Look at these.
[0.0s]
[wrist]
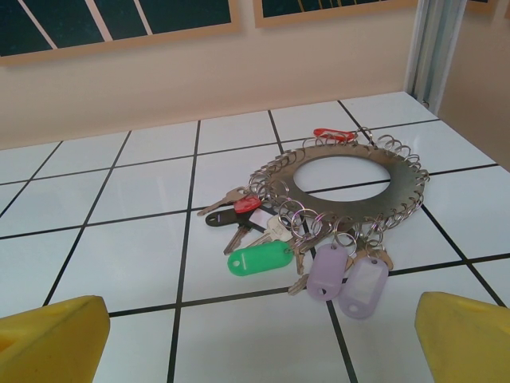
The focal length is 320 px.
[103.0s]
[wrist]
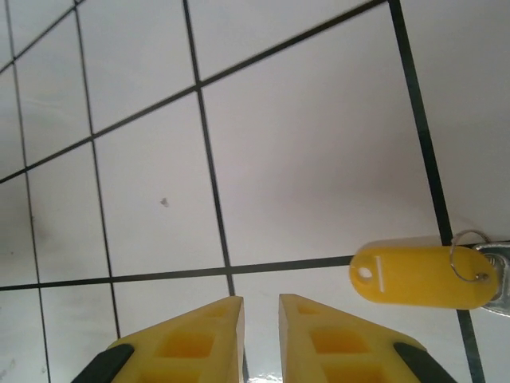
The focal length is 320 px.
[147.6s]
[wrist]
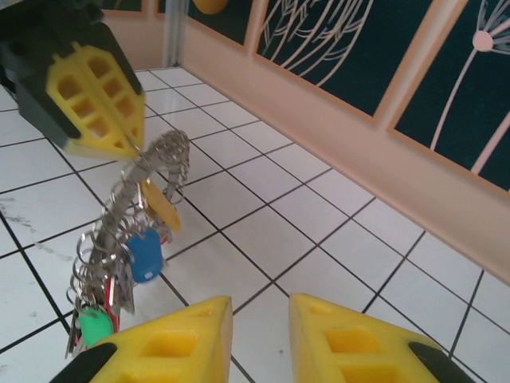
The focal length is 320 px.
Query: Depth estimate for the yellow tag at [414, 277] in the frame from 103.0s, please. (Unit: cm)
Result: Looks like 11.5 centimetres.
